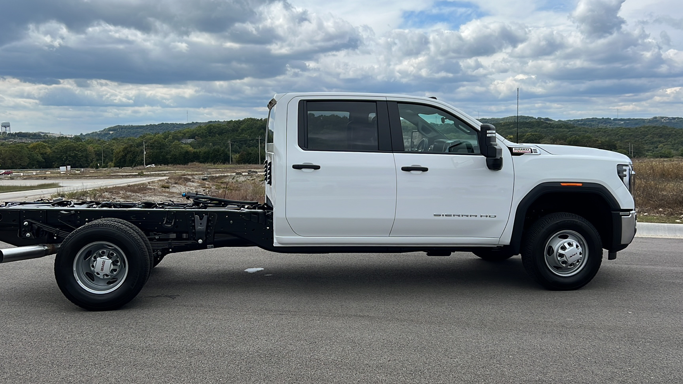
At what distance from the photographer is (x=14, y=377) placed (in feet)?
12.4

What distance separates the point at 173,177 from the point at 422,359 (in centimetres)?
3274

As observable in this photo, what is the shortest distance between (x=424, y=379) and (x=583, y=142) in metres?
14.6

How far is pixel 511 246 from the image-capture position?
626 cm

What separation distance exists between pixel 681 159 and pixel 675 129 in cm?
4910

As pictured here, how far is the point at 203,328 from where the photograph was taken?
4863 mm

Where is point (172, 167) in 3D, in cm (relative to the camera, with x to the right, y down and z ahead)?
(-2298, -339, 7572)

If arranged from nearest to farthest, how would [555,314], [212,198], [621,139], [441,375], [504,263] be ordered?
1. [441,375]
2. [555,314]
3. [212,198]
4. [504,263]
5. [621,139]

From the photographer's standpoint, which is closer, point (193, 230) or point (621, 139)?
point (193, 230)

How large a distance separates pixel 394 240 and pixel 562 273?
1.94 metres

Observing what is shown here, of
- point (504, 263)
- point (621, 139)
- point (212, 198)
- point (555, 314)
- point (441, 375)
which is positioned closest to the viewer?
point (441, 375)

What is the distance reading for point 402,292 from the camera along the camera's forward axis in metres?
6.22

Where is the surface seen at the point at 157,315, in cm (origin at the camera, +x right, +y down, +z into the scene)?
(-173, 116, 525)

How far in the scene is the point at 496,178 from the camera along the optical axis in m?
6.04

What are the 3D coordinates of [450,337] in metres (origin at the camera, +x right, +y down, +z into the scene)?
(0.90, 1.21, 4.70)

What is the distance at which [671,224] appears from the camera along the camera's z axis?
36.9ft

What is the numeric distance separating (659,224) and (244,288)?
8632 mm

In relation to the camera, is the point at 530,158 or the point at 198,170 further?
the point at 198,170

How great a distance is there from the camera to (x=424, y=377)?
386cm

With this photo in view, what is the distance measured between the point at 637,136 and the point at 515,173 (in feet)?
221

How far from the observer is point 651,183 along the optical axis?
15.6 metres

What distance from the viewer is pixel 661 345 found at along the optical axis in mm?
4557

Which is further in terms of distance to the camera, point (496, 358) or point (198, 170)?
point (198, 170)
